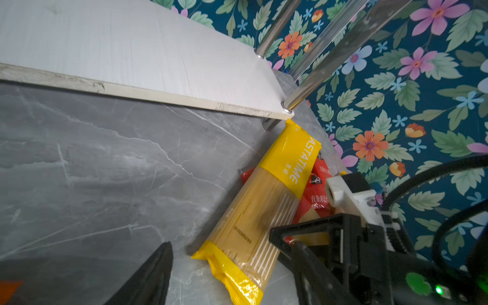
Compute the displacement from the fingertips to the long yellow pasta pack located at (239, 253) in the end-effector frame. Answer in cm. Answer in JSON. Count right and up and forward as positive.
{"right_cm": 0.8, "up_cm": -9.9, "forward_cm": 6.9}
